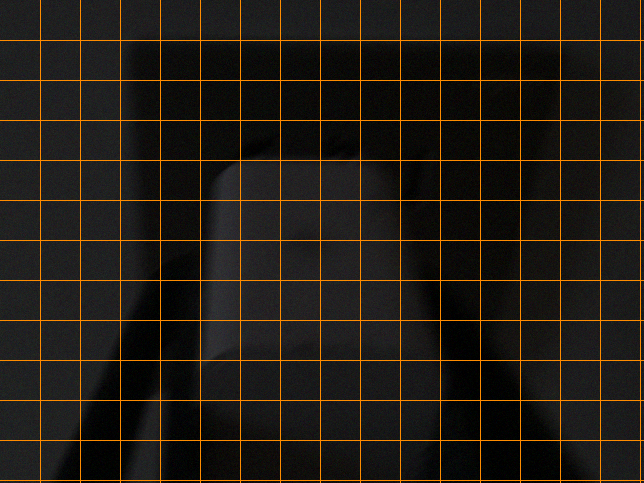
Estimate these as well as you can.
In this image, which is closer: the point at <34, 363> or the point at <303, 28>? the point at <303, 28>
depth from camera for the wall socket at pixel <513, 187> around 172 mm
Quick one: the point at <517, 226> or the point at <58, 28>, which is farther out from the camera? the point at <517, 226>
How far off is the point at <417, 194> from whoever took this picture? around 170 mm
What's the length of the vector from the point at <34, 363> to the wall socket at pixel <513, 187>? around 124 mm
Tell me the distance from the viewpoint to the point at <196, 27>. around 152 mm
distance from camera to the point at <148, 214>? around 163 mm
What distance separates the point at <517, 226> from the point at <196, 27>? around 82 mm
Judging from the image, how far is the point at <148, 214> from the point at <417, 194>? around 58 mm
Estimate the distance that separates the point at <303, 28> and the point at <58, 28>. around 48 mm
